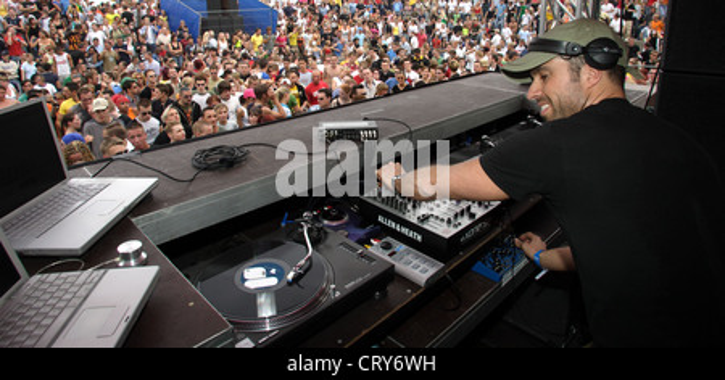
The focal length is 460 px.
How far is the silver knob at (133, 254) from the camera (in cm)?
114.0
